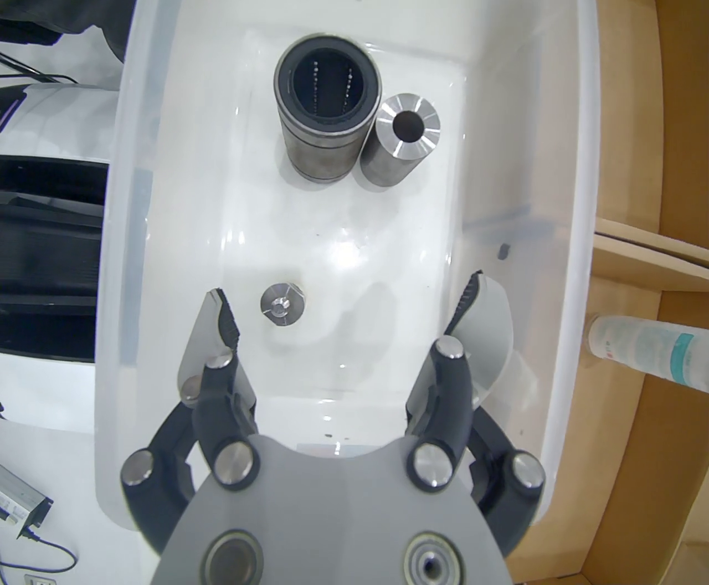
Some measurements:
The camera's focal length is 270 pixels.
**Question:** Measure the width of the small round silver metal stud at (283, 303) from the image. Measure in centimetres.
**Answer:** 2.3 cm.

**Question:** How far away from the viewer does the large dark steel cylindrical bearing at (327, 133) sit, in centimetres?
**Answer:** 12.4 cm.

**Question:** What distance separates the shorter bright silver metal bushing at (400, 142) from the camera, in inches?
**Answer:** 5.7 in.

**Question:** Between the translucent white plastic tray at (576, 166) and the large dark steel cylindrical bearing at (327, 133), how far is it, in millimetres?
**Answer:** 115 mm.

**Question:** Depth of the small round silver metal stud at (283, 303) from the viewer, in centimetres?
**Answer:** 14.6 cm.

